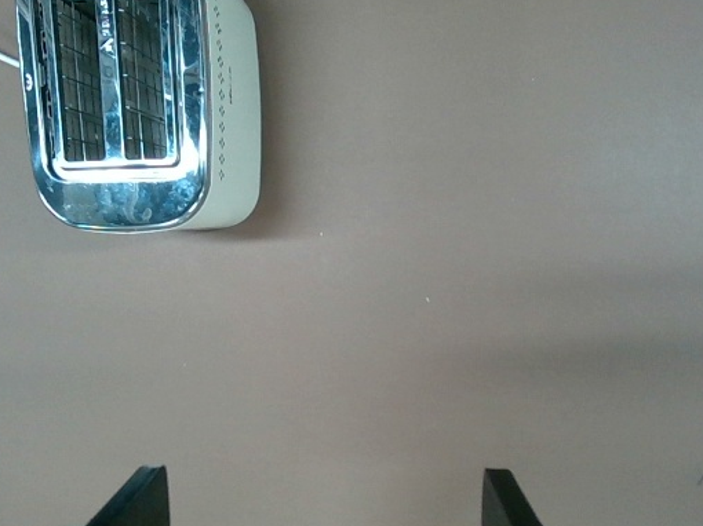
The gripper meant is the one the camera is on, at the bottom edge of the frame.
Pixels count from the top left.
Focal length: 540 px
Query: Looking at the image, how far left or right of the fingertips is the toaster at (141, 62)?
A: left: 18 cm
B: right: 18 cm
Result: A: left: 18 cm
Query: 70 cm forward along the gripper axis — would that still leave it short of the toaster at (141, 62)?
A: Yes
B: No
Result: B: No
